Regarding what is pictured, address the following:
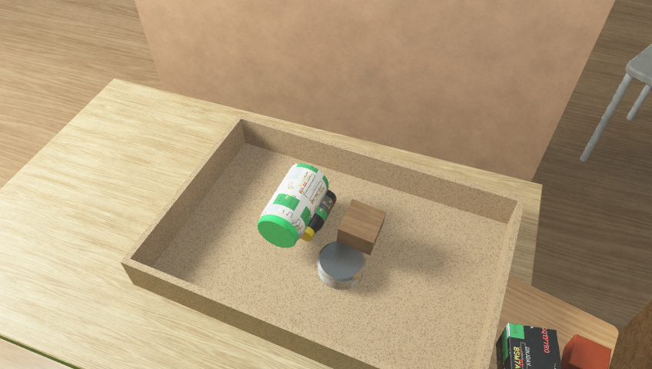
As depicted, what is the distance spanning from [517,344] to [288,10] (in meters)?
0.84

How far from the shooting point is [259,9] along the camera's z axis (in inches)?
46.40

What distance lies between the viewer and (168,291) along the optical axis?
0.85 metres

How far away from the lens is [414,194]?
1.02 metres

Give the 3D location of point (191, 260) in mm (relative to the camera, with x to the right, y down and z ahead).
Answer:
(-248, 140, 921)

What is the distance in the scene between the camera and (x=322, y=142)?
1017mm

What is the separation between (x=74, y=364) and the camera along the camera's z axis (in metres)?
0.80

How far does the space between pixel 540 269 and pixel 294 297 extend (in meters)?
1.18

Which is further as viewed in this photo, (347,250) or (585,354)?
(347,250)

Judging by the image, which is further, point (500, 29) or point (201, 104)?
point (201, 104)

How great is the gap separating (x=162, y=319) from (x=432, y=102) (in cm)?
76.4

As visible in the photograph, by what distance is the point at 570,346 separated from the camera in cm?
77.8

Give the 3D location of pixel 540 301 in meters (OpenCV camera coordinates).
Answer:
(0.371, 0.202, 0.866)

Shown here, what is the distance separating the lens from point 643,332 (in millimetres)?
1193

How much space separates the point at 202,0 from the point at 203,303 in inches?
29.96

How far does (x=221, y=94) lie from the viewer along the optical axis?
144.1cm

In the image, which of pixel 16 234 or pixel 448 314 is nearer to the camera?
pixel 448 314

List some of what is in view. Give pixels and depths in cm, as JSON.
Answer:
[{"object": "block", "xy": [360, 227], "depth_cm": 86.1}, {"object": "can", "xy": [340, 266], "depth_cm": 87.1}, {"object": "jar", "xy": [293, 205], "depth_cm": 85.9}]
